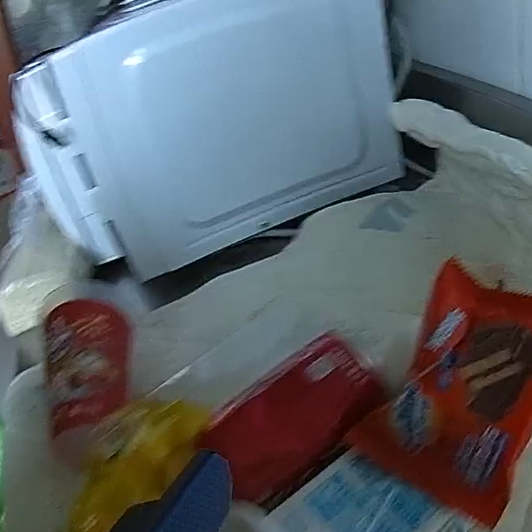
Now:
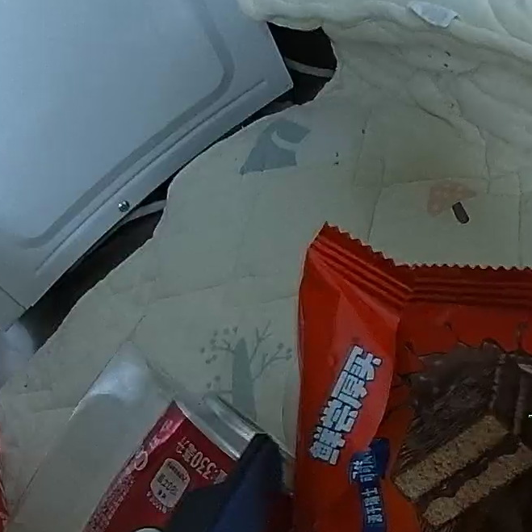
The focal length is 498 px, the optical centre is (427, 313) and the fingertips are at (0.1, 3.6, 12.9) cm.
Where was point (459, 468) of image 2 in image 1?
[488, 368]
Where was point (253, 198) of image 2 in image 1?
[366, 245]
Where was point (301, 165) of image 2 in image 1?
[404, 233]
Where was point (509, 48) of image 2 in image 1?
out of view
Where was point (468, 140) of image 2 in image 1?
[514, 243]
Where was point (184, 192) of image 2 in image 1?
[315, 228]
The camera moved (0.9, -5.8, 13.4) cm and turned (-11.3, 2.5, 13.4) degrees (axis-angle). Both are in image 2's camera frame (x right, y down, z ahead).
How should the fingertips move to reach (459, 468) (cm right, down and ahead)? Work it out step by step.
Same point in image 1: (488, 368)
Lens distortion: small
With the camera's turn undone = (488, 368) rotated by (11.3, -2.5, -13.4) degrees = (466, 257)
Shift in y = 257 − 468 = -211 px
Pixels from centre = 257 − 313 = -56 px
Depth = (focal length × move down − pixels from centre × move ahead) ÷ shift = (498 × (-5.8) − (-56) × 13.4) ÷ (-211) = (-2888.4 − (-750.4)) ÷ (-211) = -2138 ÷ (-211) = 10.1 cm
Right of the camera = (x − centre x) × depth ÷ focal length = (459 − 427) × 10.1 ÷ 498 = 0.6 cm
Down from the camera = (y − centre y) × depth ÷ focal length = (468 − 313) × 10.1 ÷ 498 = 3.1 cm
Offset = (right, down, depth) − fingertips = (0.6, 3.1, 10.1) − (0.1, 3.6, 12.9) = (0.5, -0.5, -2.8) cm
If I closed now, would that point be between the fingertips? maybe
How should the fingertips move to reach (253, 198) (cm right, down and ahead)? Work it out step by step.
Same point in image 1: (366, 245)
Lens distortion: too large to triangulate
Depth by eye ≈ 26.8 cm
Right of the camera ≈ -10.0 cm
Down from the camera ≈ -6.6 cm
Offset = (right, down, depth) − fingertips = (-10.0, -6.6, 26.8) − (0.1, 3.6, 12.9) = (-10.1, -10.2, 13.9) cm
If I closed now, would that point be between the fingertips? no
